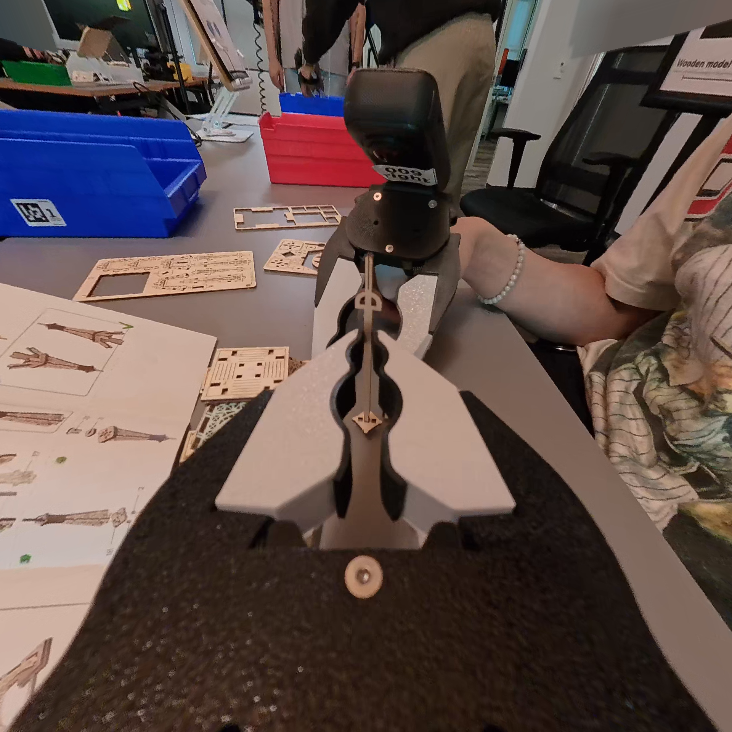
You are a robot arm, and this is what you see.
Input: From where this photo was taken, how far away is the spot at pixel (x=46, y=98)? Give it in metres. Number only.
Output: 2.19
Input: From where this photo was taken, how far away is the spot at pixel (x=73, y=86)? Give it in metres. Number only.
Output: 2.13
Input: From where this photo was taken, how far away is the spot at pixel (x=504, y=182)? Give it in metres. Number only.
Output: 3.43
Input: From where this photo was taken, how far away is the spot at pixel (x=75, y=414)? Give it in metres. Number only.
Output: 0.18
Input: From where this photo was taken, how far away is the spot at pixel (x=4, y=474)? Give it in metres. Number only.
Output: 0.14
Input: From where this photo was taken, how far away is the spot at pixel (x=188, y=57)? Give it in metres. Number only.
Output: 4.79
